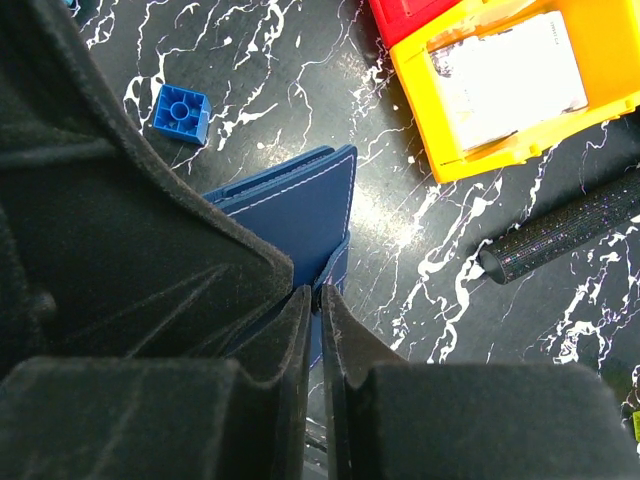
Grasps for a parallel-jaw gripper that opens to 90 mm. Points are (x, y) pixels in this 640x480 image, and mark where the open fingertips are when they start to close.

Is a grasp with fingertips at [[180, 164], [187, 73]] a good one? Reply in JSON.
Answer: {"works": true}

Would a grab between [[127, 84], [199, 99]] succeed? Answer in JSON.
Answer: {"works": false, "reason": "finger_hits_object"}

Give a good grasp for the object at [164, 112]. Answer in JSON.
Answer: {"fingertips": [[150, 111], [221, 128]]}

